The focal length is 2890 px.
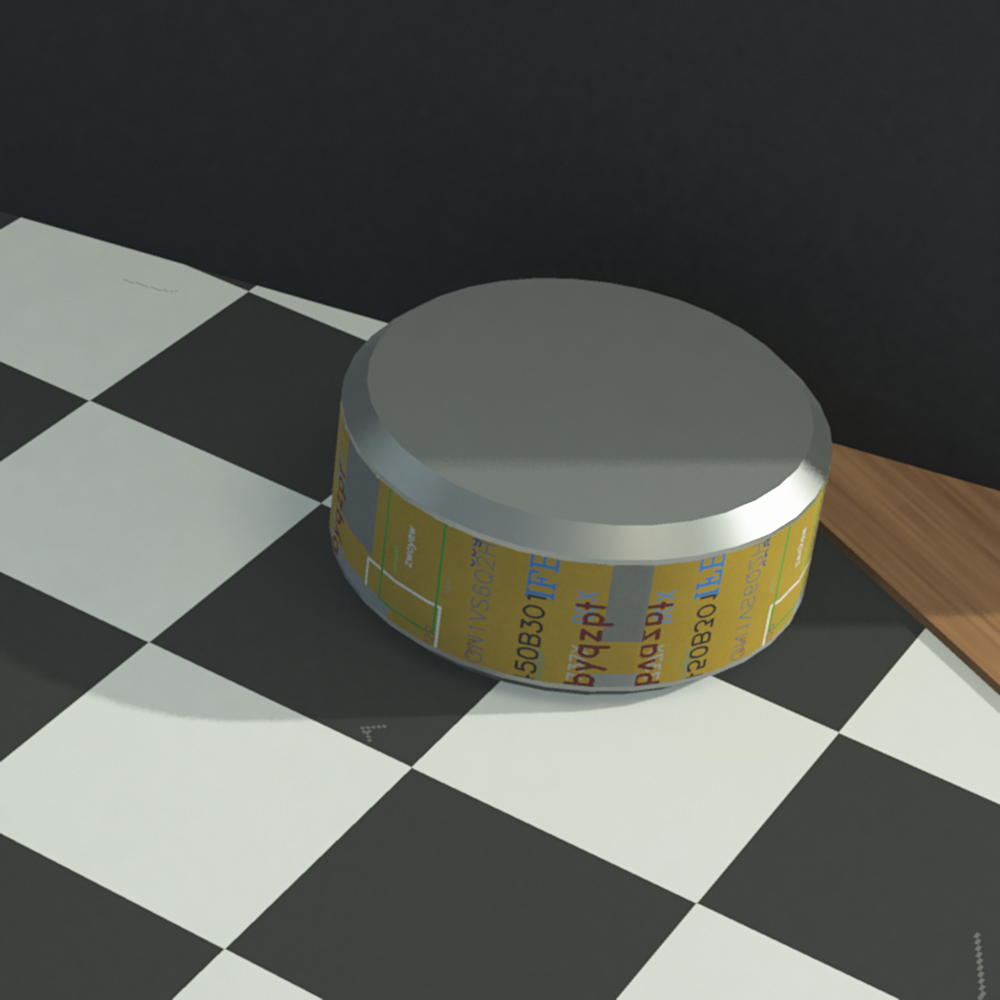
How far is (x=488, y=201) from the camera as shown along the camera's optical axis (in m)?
0.552

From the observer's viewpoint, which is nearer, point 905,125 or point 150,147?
point 905,125

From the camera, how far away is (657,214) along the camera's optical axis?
1.773 feet

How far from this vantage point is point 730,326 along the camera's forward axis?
0.519 m

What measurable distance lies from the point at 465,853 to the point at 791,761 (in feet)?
0.200

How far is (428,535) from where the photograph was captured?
47.2 cm

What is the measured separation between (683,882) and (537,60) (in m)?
0.165

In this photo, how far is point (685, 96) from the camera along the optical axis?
526mm

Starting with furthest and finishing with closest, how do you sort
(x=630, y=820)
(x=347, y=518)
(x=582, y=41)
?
(x=582, y=41)
(x=347, y=518)
(x=630, y=820)

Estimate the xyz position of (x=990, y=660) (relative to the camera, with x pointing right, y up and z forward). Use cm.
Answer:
(8.5, -2.8, 50.1)

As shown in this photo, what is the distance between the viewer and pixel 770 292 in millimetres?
541

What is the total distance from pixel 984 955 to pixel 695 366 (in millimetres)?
120

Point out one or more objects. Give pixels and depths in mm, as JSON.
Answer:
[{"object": "can", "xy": [577, 485], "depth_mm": 472}]

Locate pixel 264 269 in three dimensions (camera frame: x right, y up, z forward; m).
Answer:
(-0.047, 0.046, 0.578)

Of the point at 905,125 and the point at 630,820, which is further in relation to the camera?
the point at 905,125

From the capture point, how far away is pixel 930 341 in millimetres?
534

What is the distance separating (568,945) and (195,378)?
0.162 meters

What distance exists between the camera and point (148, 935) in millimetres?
426
